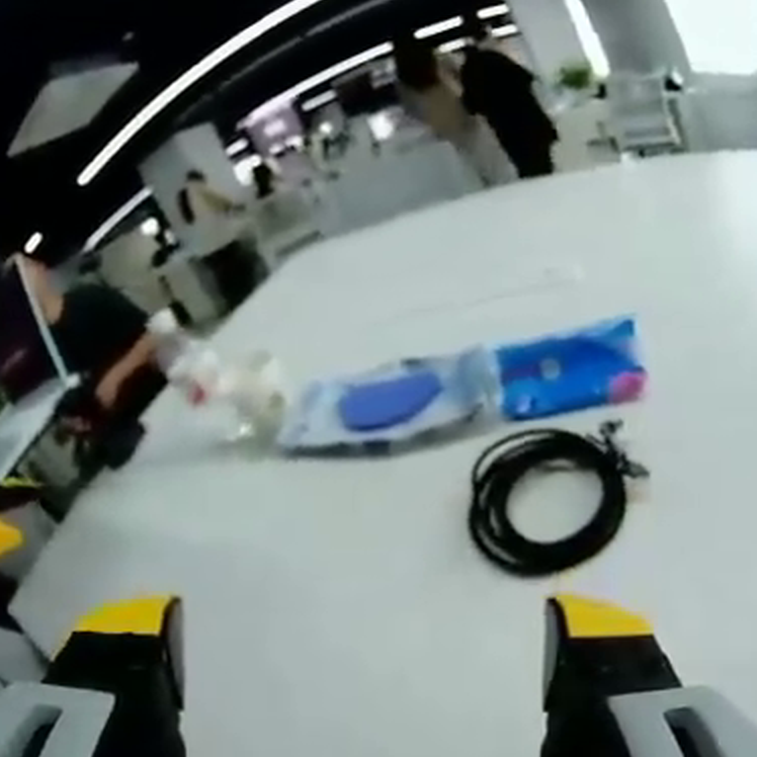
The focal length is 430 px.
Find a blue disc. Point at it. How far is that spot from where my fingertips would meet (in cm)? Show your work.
Where the fingertips would meet: at (390, 583), depth ~ 12.8 cm
Blue disc: at (377, 405), depth ~ 42.1 cm
Ahead = object depth - fingertip depth = 42.1 - 12.8 = 29.3 cm
Right of the fingertips ~ 1.1 cm
Down from the fingertips ~ -5.8 cm
Total distance = sqrt(ahead**2 + right**2 + down**2) = sqrt(29.3**2 + 1.1**2 + (-5.8)**2) = 29.9 cm
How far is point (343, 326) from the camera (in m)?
0.65
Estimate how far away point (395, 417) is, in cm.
39.2
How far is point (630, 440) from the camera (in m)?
0.27
